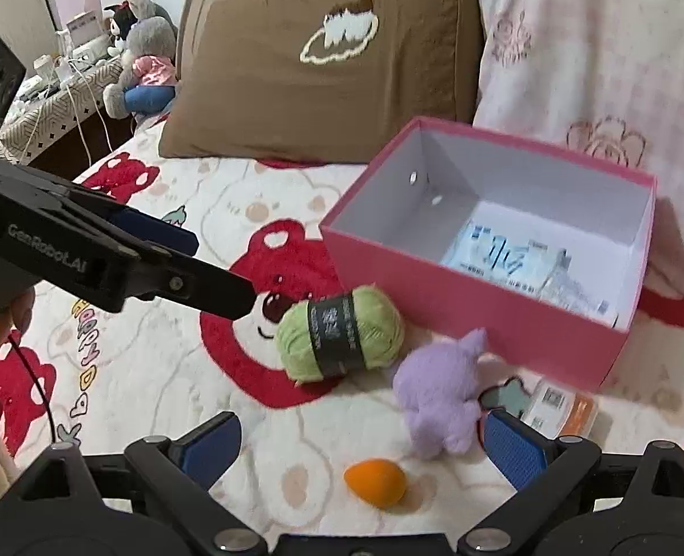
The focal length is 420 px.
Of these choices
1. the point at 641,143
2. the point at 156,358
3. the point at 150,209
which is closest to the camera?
the point at 641,143

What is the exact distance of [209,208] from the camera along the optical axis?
652 mm

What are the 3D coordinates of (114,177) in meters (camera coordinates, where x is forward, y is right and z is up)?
(0.806, -0.486, 0.225)

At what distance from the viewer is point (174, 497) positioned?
0.064 meters

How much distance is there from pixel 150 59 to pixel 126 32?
0.263m

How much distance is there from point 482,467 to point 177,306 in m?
0.402

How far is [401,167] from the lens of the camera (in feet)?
1.572

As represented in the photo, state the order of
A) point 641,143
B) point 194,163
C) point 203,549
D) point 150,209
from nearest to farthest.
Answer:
point 203,549, point 641,143, point 150,209, point 194,163

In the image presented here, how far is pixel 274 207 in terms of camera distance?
23.67 inches

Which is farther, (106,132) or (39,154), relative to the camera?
(106,132)

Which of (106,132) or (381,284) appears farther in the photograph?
(106,132)

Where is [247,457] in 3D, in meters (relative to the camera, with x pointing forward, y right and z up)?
(0.356, -0.087, -0.161)

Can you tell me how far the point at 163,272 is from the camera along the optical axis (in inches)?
6.01

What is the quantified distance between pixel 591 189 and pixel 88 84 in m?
1.442

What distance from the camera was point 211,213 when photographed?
2.102 ft

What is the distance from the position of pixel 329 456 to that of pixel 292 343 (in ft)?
0.343

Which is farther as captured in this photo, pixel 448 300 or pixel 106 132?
pixel 106 132

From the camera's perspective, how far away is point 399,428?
35.1cm

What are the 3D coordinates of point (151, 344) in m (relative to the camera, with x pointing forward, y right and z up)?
(0.477, -0.232, -0.076)

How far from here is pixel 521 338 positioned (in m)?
0.327

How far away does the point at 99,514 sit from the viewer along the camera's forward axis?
0.181 feet

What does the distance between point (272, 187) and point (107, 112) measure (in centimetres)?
100.3

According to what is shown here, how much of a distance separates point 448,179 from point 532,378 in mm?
273
